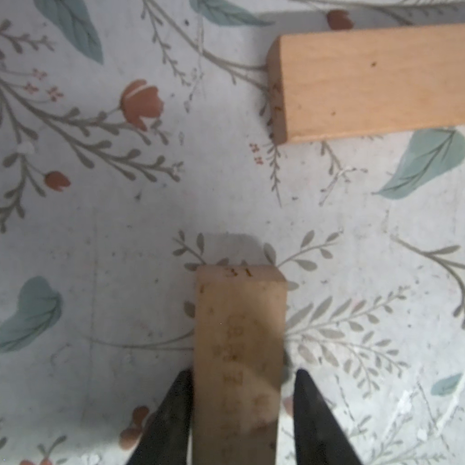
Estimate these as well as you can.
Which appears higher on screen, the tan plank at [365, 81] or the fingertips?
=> The tan plank at [365, 81] is higher in the image.
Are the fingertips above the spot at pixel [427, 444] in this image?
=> Yes.
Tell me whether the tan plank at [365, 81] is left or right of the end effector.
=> Pretty sure it's right.
